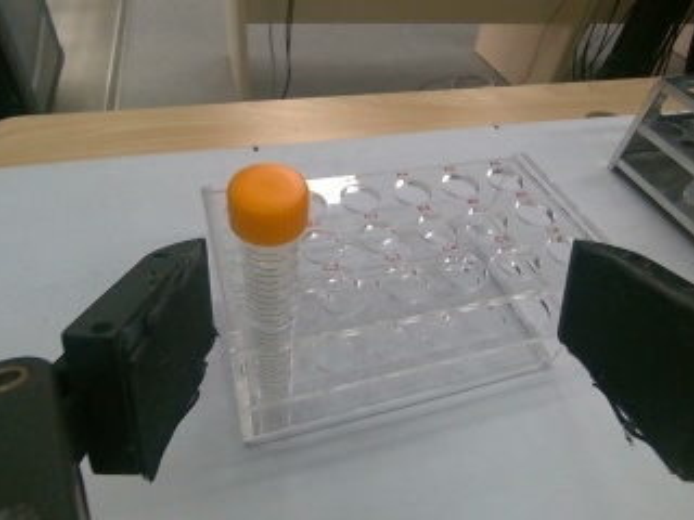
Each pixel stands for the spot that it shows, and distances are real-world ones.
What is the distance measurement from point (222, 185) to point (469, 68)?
204.4cm

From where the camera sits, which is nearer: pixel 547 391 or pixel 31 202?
pixel 547 391

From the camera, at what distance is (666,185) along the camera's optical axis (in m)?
0.328

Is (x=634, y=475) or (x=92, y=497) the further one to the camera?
(x=634, y=475)

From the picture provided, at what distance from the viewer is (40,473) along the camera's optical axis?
0.154 ft

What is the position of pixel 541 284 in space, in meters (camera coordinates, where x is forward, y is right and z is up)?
(0.177, 0.073, -0.009)

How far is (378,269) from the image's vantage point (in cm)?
17.4

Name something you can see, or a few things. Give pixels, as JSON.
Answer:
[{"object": "clear plastic rack", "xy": [443, 269]}]

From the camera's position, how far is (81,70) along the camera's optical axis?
5.953ft

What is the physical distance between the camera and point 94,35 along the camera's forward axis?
2042 millimetres

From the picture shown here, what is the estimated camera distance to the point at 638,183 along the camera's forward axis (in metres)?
0.341

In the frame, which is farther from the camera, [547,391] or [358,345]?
[547,391]

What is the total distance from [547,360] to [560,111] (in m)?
0.325

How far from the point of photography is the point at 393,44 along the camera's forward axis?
7.232ft

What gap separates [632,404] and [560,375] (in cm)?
16.8

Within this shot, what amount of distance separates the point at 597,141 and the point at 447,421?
29.8 centimetres

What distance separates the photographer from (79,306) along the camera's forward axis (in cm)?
23.1

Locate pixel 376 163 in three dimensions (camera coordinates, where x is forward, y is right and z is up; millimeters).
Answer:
(340, 21, 69)
